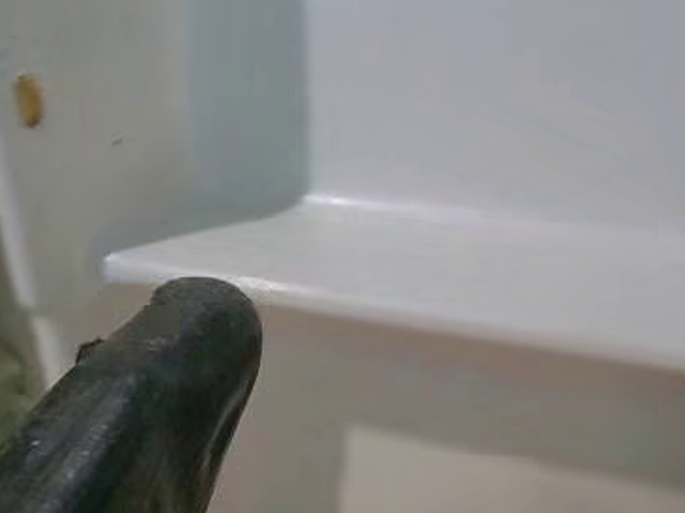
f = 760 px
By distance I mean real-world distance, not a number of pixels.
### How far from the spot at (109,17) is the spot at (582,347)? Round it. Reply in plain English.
Straight-line distance, the spot at (582,347) to the spot at (109,17): 18 centimeters.

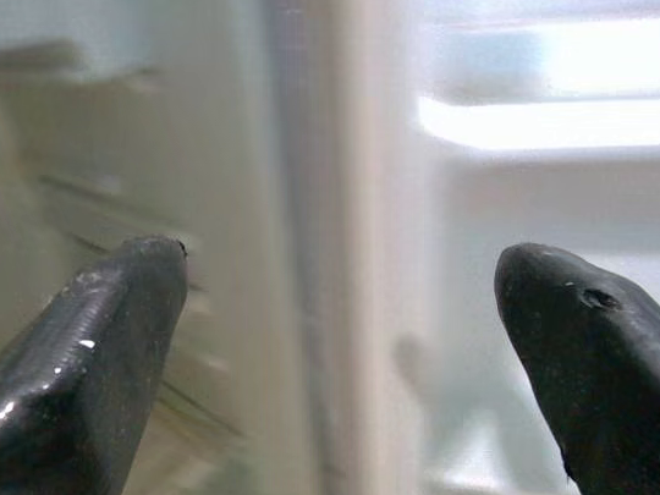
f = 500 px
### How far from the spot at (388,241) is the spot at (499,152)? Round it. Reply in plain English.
Straight-line distance, the spot at (499,152) to the spot at (388,241): 5 centimeters.

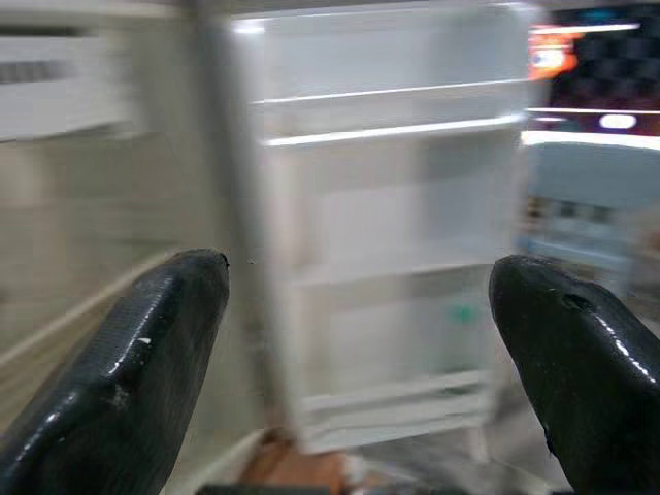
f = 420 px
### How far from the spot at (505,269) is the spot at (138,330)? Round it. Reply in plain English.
Straight-line distance, the spot at (138,330) to the spot at (505,269): 8 centimeters.

